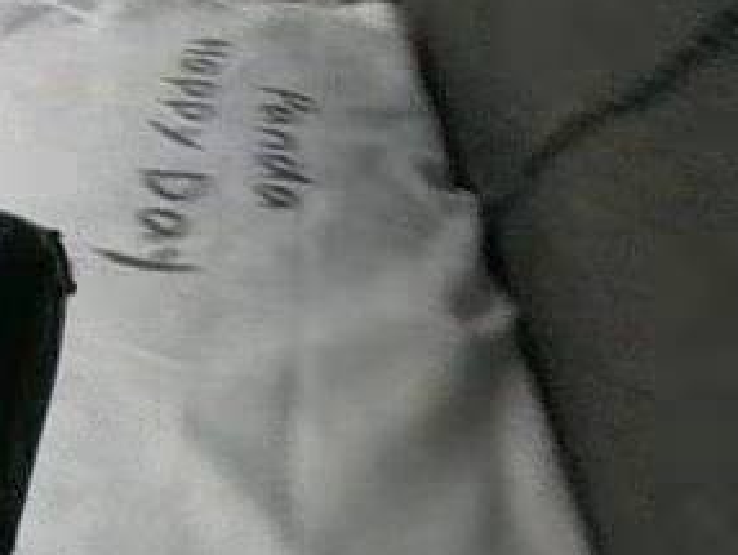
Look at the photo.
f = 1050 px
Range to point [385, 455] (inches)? 12.4 inches
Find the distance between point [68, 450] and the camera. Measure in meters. 0.304 meters
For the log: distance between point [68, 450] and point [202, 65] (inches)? 8.1 inches
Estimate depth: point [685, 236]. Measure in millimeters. 265 millimeters
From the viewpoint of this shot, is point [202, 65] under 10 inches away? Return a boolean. false
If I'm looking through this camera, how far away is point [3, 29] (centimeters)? 77.7 centimeters
